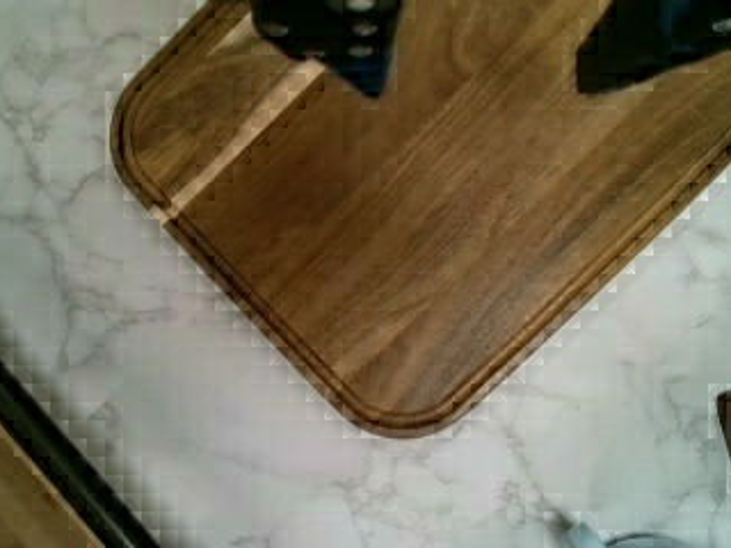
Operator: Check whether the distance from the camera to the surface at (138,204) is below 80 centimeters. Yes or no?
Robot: yes
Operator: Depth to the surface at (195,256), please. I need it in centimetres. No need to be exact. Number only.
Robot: 46
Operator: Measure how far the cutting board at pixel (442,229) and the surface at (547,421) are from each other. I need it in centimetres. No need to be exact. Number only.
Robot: 14
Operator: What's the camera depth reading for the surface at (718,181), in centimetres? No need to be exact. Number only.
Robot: 45
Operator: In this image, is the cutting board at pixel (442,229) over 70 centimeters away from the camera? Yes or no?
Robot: no
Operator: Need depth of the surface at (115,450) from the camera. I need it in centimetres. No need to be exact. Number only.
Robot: 47
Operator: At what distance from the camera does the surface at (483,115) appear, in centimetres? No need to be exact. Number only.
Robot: 45
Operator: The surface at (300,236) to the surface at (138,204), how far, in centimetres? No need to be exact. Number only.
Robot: 12
